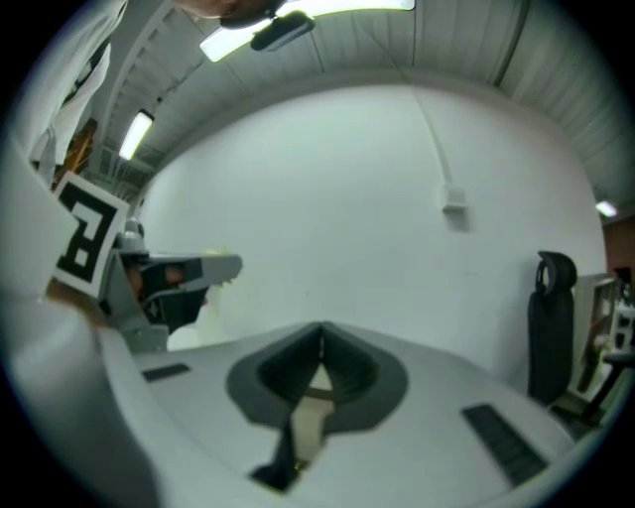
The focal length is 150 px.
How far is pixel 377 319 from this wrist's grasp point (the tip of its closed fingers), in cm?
44.3

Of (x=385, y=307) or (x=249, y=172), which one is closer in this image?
(x=385, y=307)

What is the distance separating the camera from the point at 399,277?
1.511 feet

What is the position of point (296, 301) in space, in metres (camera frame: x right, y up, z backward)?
(-0.094, -0.196, -0.545)

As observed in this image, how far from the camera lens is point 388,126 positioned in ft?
1.80

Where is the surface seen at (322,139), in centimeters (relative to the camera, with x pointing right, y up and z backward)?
(1.0, 53.8, -62.8)

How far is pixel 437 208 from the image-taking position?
0.45 m

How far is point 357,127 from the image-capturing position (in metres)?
0.59

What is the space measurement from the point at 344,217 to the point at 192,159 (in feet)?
5.21

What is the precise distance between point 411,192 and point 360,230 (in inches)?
9.61

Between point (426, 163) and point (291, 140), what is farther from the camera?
point (291, 140)

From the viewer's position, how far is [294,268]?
1.860 ft

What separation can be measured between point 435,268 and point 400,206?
248 mm

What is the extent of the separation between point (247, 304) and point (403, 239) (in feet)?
2.24

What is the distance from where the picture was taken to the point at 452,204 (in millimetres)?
403

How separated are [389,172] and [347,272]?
42.4 centimetres

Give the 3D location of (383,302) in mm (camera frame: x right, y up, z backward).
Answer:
(210, -176, -462)

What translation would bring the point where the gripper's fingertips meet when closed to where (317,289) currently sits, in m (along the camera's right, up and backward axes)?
(-0.007, -0.091, -0.424)

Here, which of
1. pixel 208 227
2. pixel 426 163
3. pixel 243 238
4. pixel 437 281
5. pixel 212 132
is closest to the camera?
pixel 437 281

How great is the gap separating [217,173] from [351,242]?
0.99m

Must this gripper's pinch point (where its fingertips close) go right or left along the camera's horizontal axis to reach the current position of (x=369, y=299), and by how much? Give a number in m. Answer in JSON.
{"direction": "right", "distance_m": 0.172}

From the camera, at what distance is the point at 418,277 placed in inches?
17.45

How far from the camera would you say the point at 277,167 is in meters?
0.67

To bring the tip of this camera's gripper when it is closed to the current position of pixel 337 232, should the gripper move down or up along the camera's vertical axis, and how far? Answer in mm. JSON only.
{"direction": "up", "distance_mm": 116}

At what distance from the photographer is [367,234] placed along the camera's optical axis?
51.1cm

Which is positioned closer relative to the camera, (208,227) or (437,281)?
(437,281)

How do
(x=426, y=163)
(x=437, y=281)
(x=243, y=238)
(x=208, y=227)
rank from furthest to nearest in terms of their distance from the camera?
(x=208, y=227) → (x=243, y=238) → (x=426, y=163) → (x=437, y=281)
